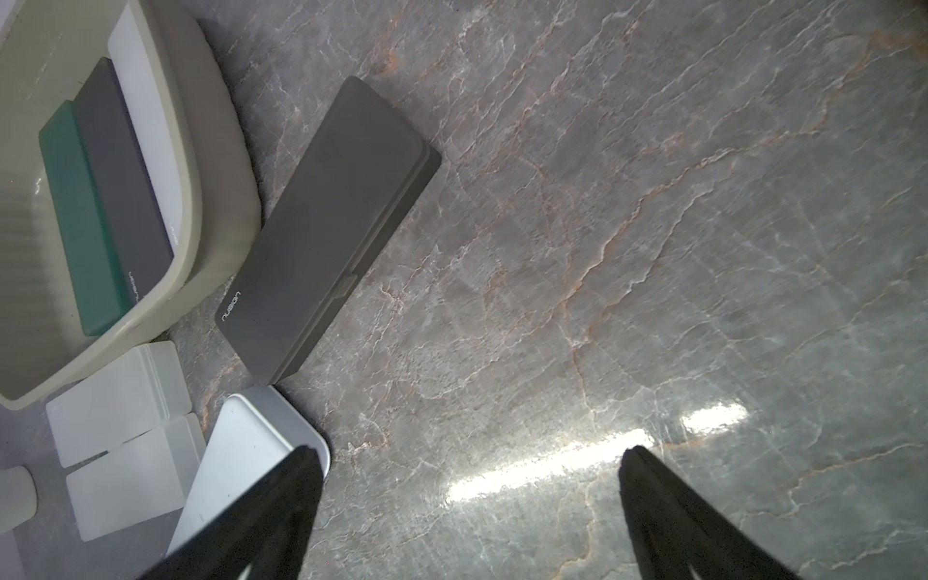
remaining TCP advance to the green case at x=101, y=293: 179 mm
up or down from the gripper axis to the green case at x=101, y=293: down
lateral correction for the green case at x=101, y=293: left
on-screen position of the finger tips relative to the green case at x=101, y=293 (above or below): below
